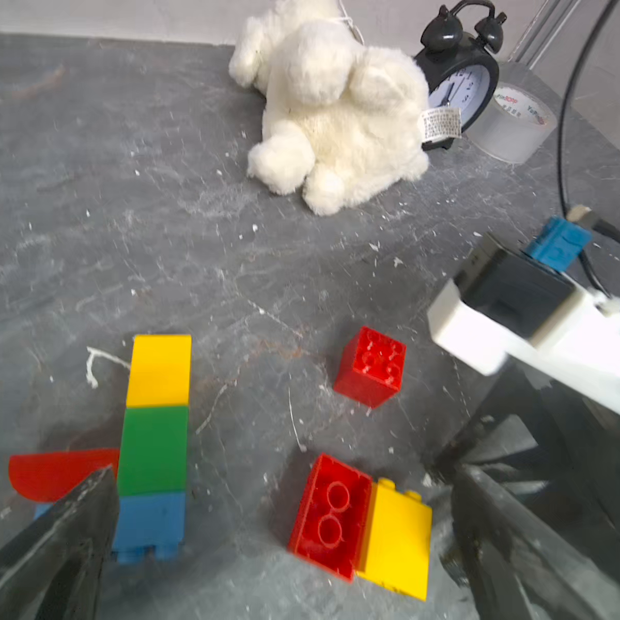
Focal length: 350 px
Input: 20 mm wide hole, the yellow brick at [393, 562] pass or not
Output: no
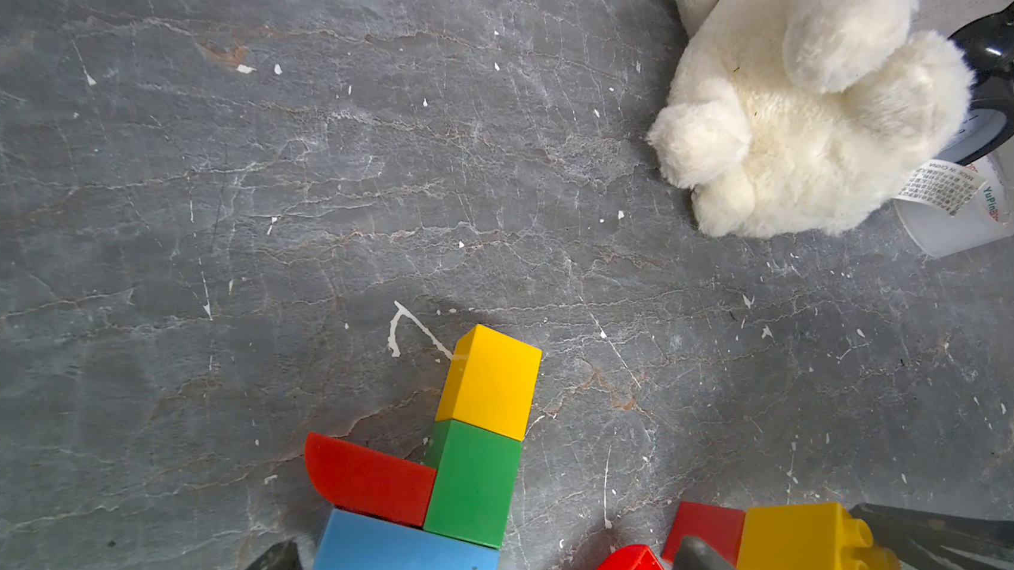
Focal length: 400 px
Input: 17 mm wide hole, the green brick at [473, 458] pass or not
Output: no
